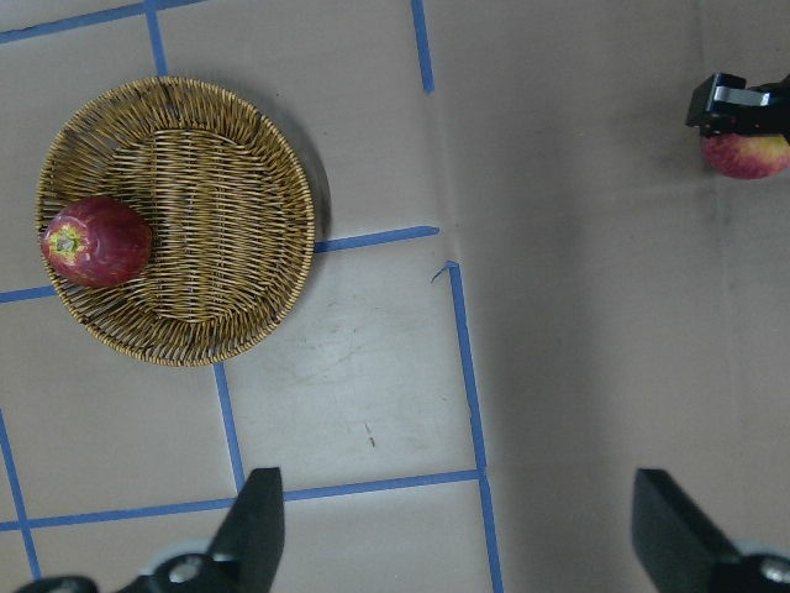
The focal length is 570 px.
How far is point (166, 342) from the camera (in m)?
0.52
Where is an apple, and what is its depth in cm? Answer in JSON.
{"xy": [96, 241], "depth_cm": 46.4}
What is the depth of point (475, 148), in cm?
51.0
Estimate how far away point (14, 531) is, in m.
0.58
